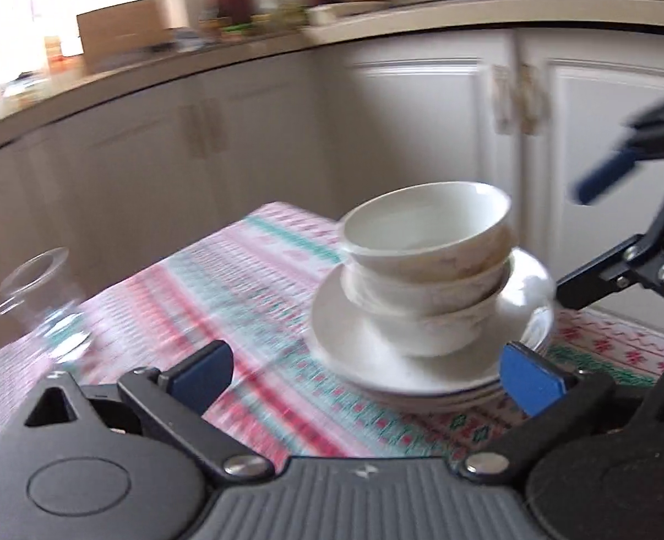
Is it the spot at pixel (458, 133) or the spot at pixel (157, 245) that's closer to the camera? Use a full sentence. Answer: Depth-wise, of the spot at pixel (458, 133) and the spot at pixel (157, 245), the nearer is the spot at pixel (458, 133).
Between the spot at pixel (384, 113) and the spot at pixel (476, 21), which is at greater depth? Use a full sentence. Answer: Of the spot at pixel (384, 113) and the spot at pixel (476, 21), the one farther from the camera is the spot at pixel (384, 113).
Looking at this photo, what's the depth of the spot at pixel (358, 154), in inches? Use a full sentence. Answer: The spot at pixel (358, 154) lies at roughly 45 in from the camera.
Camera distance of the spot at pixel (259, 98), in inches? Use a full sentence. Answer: The camera depth at the spot at pixel (259, 98) is 41 in.
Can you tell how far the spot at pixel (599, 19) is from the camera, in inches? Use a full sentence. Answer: Relative to the camera, the spot at pixel (599, 19) sits at a depth of 18 in.
